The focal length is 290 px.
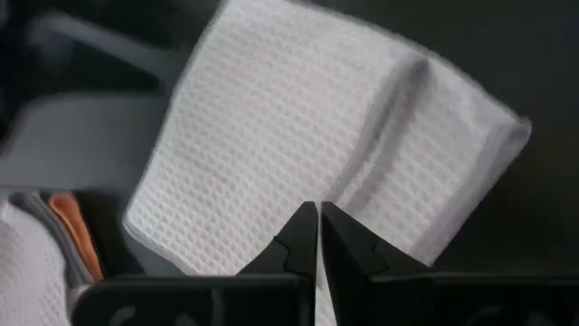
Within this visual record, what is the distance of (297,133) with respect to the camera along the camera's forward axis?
0.619 ft

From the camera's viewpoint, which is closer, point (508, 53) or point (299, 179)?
point (508, 53)

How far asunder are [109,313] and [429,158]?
151 mm

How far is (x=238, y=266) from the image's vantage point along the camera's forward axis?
199mm

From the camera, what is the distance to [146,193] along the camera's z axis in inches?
9.56

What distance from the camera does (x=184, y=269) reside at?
223 millimetres

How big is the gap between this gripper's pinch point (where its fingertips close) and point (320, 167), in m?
0.073

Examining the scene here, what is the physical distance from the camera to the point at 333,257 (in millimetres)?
85

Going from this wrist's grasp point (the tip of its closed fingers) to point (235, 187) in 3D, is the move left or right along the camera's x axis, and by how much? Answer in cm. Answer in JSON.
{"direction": "left", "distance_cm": 4.9}

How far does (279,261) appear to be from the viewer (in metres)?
0.063

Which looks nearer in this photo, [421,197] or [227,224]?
[421,197]

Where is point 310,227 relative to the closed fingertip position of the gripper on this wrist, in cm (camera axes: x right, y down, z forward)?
(-0.5, -0.2, -2.8)

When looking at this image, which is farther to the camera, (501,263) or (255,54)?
(255,54)

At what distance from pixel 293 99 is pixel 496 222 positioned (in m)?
0.130

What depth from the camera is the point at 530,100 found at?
0.444 feet

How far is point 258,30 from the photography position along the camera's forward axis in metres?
0.203

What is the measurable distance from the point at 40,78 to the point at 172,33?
124 mm

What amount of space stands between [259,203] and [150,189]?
105 mm

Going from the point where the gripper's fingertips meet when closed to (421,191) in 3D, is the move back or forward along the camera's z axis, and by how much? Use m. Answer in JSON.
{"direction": "forward", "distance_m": 0.044}

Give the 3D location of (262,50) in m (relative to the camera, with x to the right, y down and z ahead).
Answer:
(-0.020, -0.079, 0.201)

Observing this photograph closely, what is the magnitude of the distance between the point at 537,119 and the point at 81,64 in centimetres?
24.7

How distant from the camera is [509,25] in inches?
5.55

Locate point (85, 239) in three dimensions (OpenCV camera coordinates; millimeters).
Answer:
(-199, 71, 280)

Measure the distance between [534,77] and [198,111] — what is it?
20.2 cm

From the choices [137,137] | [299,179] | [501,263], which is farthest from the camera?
[137,137]

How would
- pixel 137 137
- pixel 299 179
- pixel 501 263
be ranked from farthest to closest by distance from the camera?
pixel 137 137, pixel 299 179, pixel 501 263

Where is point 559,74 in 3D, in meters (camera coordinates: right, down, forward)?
(0.121, -0.041, 0.131)
